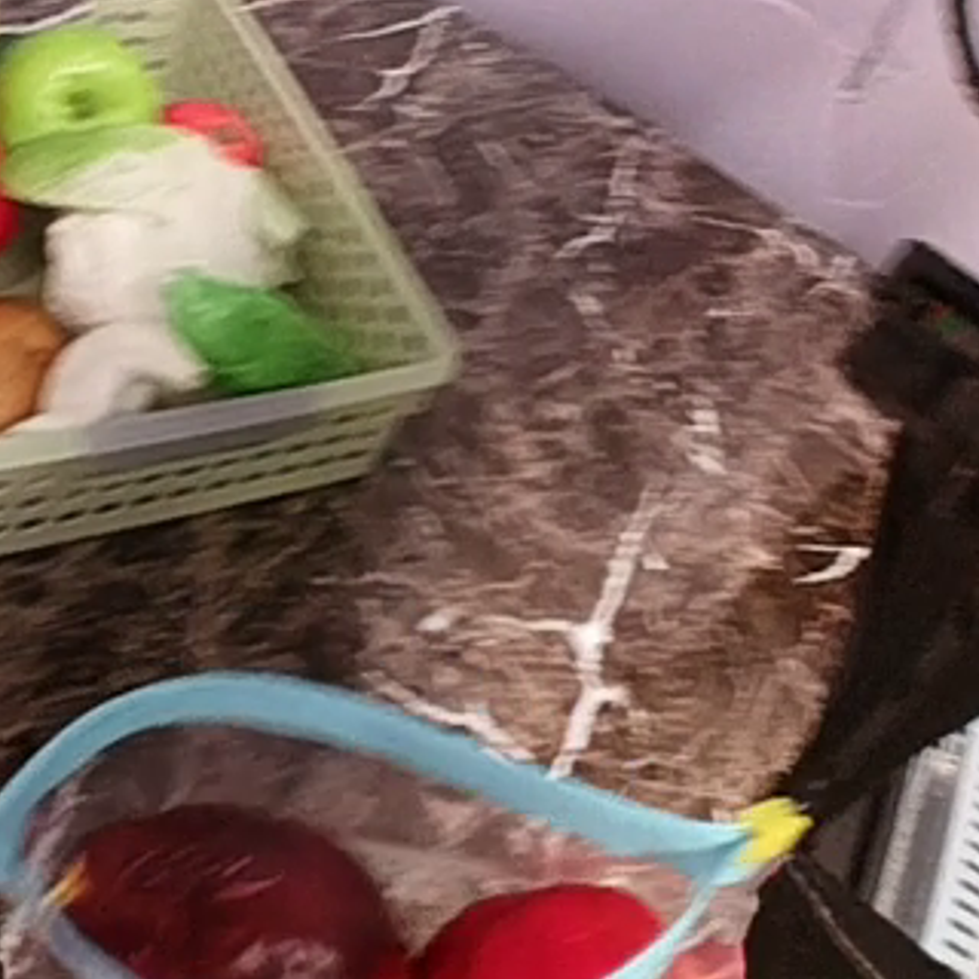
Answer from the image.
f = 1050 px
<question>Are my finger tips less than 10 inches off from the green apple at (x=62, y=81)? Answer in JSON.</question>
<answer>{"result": false}</answer>
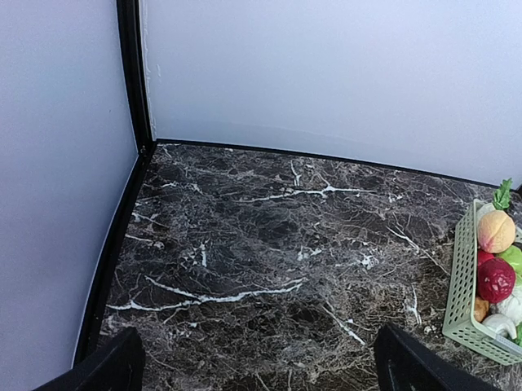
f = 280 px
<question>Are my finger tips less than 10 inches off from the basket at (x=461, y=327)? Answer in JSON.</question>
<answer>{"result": false}</answer>
